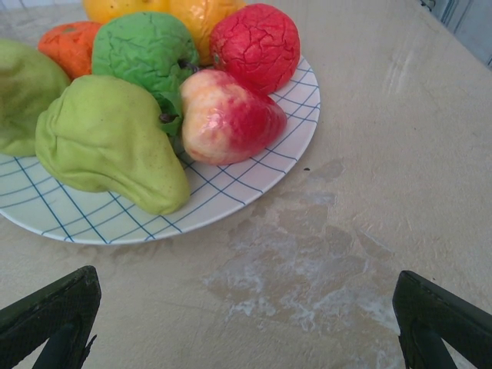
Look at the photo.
<question>Does the green pear at 101,141 span more than 0.052 m in width? Yes or no?</question>
<answer>Yes</answer>
<question>To get to the green pear at 101,141, must the red apple at 233,121 move right or left in the picture?</question>
<answer>Left</answer>
<question>is the plate at 57,211 down or up from the green pear at 101,141 in the photo? one word answer</question>
<answer>Down</answer>
<question>To land on the red apple at 233,121, should the plate at 57,211 move up or down on screen?</question>
<answer>Up</answer>
<question>In the frame, is the red apple at 233,121 to the right or to the left of the plate at 57,211?</question>
<answer>Right</answer>
